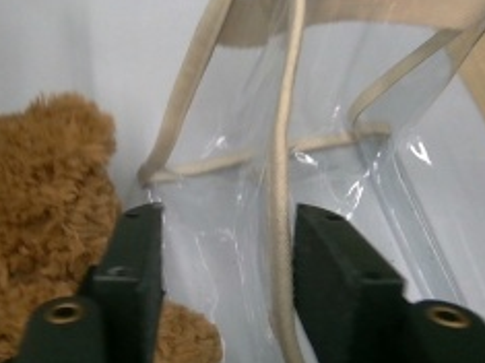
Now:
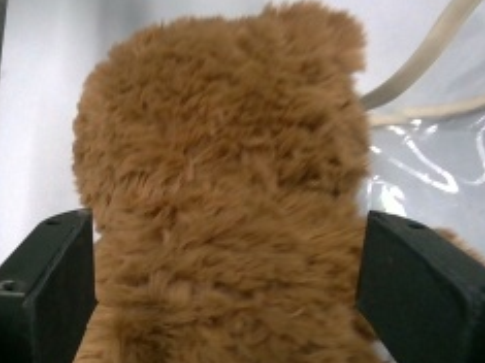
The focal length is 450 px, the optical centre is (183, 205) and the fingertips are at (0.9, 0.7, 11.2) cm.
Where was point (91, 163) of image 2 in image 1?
out of view
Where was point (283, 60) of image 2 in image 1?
[24, 163]
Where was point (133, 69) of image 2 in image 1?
out of view
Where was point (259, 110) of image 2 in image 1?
out of view
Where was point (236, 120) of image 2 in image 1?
out of view
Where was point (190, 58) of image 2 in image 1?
out of view
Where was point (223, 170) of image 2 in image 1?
out of view
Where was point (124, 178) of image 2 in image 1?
out of view
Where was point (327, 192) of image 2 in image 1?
[51, 279]
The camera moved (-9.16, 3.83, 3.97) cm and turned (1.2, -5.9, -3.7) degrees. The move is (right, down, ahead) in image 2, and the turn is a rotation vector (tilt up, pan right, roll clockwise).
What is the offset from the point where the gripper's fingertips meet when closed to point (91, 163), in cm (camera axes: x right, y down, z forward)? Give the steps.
In image 1: out of view, so can't triangulate
Depth ≈ 18.0 cm
Right of the camera = (x - centre x) · depth / focal length = (91 - 183) · 18.0 / 450 = -3.7 cm
Down from the camera = (y - centre y) · depth / focal length = (163 - 205) · 18.0 / 450 = -1.7 cm
Offset = (right, down, depth) - fingertips = (-3.7, -1.7, 18.0) - (0.9, 0.7, 11.2) = (-4.6, -2.4, 6.8) cm
Would closing now pinch that exact spot? no
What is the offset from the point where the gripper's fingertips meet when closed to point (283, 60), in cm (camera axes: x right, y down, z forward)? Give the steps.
In image 1: (24, 163)
Lens distortion: small
Corrected for the turn = (24, 163) rotated by (-1.2, 5.9, 3.7) degrees = (77, 165)
Disparity in x = 77 - 283 = -206 px
Pixels from centre = 77 - 183 = -106 px
Depth = (focal length · move right - pixels from centre · move ahead) / disparity = (450 · (-9.16) - (-106) · 3.97) / (-206) = (-4122 - (-420.82)) / (-206) = -3701.18 / (-206) = 18.0 cm
Right of the camera = (x - centre x) · depth / focal length = (283 - 183) · 18.0 / 450 = 4.0 cm
Down from the camera = (y - centre y) · depth / focal length = (60 - 205) · 18.0 / 450 = -5.8 cm
Offset = (right, down, depth) - fingertips = (4.0, -5.8, 18.0) - (0.9, 0.7, 11.2) = (3.1, -6.5, 6.8) cm
Would closing now pinch that exact spot? no
